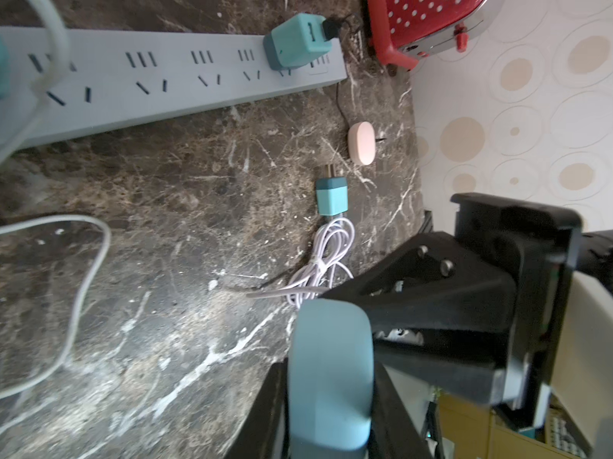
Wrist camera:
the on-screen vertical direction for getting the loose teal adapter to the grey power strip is up
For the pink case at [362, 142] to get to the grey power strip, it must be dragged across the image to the left.
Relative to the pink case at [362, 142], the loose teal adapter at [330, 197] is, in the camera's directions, 4.8 cm to the left, 8.3 cm down and 5.9 cm back.
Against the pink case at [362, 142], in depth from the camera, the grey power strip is closer.
